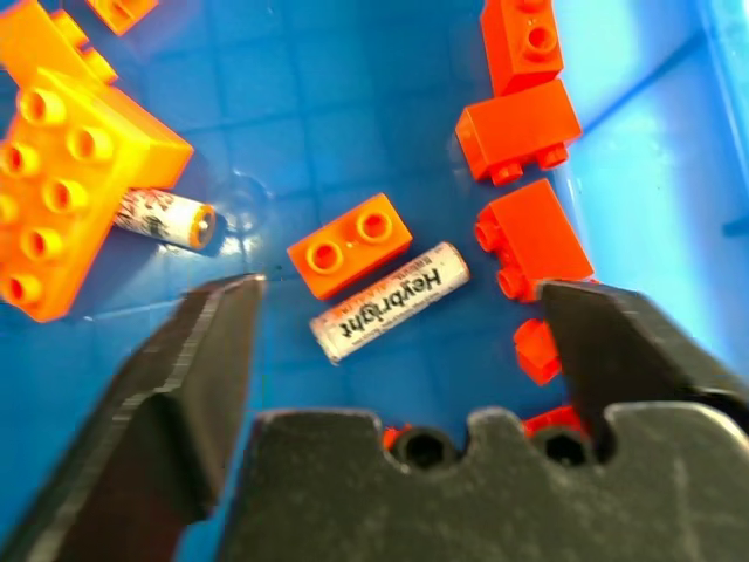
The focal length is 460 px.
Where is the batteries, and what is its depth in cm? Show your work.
Pixel: (389, 301)
Edges: (319, 344), (461, 258)
Size in the image = sqrt((461 - 319)**2 + (344 - 258)**2) = 166 px
True size ~ 4.7 cm
Depth = focal length * true size / size in the image = 460 * 4.7 / 166 = 13.0 cm
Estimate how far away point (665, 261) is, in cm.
14.3
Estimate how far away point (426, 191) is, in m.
0.146
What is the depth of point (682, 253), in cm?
14.3
